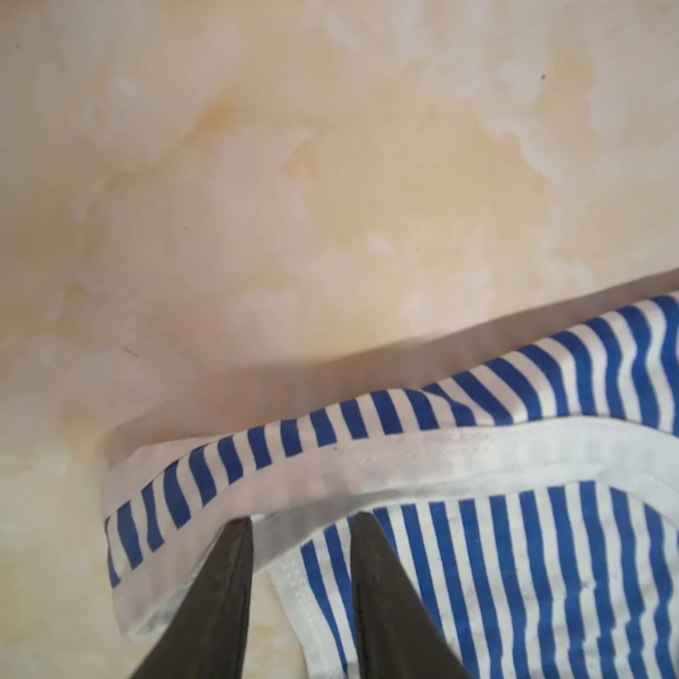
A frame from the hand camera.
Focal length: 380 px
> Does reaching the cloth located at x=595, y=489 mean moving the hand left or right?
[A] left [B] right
B
